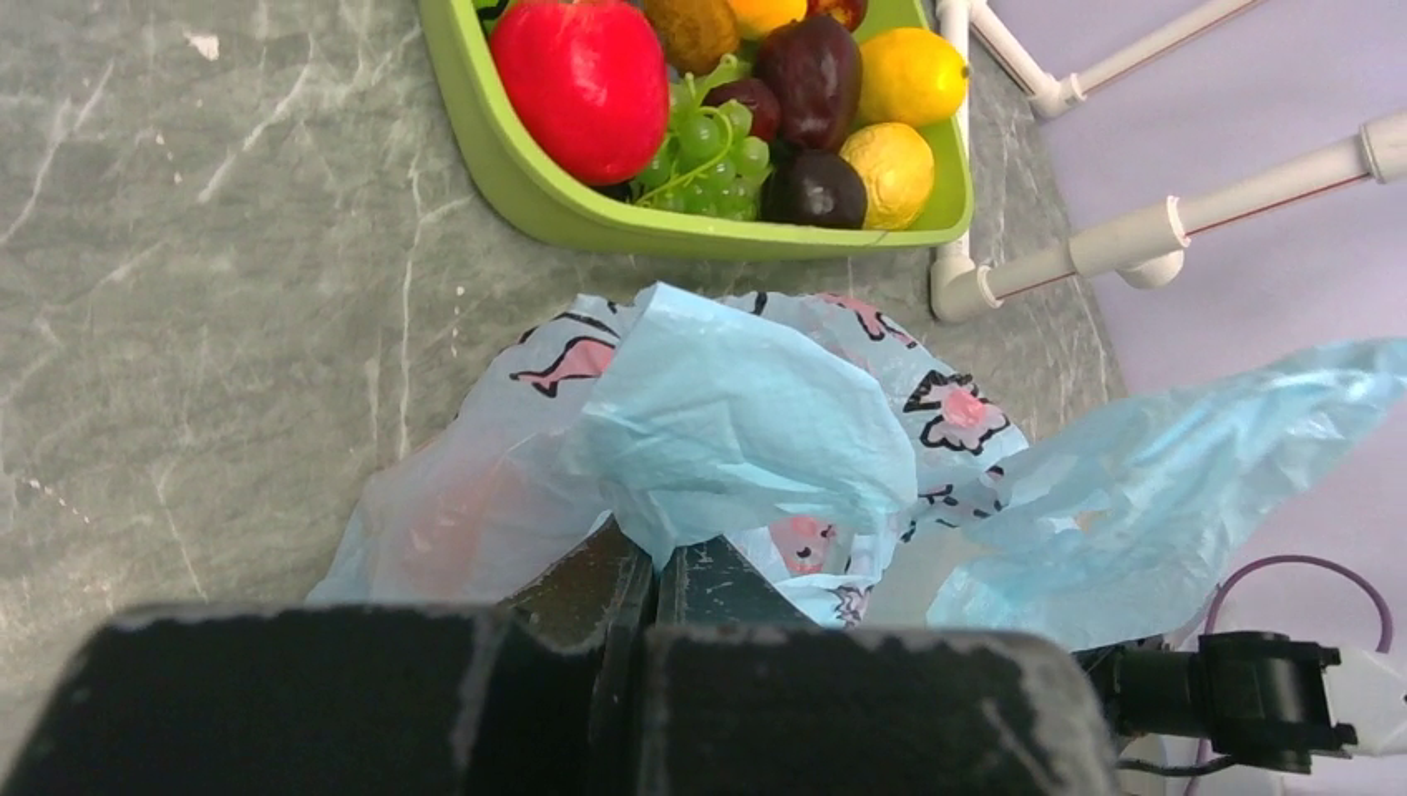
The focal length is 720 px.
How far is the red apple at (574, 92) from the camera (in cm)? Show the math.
True size ~ 6.5 cm
Edges: (506, 92), (667, 92)
Apparent size = 667 - 506 = 161 px
Depth = focal length * true size / apparent size = 720 * 6.5 / 161 = 29.1 cm
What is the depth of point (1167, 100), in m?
0.735
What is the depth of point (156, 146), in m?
0.268
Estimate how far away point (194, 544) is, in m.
0.245
